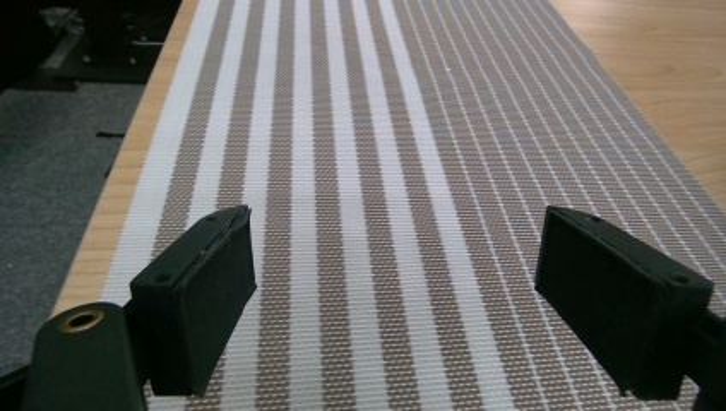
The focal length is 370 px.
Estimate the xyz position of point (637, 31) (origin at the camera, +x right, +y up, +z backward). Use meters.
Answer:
(0.240, 0.152, -0.322)

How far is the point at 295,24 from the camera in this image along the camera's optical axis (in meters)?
0.266

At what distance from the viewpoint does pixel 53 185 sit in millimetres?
966

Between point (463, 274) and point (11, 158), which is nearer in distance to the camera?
point (463, 274)

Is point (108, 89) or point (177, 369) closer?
point (177, 369)

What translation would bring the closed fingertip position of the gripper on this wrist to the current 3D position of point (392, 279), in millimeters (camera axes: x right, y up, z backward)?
(3, -24, -43)

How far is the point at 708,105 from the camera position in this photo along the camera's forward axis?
26.4cm

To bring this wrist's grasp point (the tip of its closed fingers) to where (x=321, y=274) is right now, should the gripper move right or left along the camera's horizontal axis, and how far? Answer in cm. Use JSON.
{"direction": "left", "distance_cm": 2.7}

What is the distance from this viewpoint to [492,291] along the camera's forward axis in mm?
158

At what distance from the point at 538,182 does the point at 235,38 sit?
21.2 cm

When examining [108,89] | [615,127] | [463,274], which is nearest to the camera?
[463,274]

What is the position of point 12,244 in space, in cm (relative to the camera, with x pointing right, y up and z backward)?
(-81.8, -8.9, -86.2)

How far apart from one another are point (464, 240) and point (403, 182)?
1.66 inches

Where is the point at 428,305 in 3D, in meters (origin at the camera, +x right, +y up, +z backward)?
(0.027, -0.041, -0.151)

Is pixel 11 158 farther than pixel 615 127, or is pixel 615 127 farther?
pixel 11 158

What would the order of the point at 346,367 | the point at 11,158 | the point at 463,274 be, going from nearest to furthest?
the point at 346,367 < the point at 463,274 < the point at 11,158

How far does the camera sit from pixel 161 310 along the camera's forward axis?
0.209ft

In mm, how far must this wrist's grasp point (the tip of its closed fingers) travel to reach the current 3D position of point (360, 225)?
58

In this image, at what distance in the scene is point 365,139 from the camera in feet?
0.668

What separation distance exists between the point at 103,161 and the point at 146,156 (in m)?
1.056

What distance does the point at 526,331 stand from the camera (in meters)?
0.149

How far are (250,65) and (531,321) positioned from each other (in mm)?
210

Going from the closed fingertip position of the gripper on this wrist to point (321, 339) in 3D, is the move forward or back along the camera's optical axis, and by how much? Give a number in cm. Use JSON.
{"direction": "forward", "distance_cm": 2.5}

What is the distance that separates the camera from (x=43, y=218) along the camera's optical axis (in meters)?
0.909

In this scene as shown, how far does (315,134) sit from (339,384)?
0.126m

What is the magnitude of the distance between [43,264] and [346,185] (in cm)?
98.7

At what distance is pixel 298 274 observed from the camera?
153mm
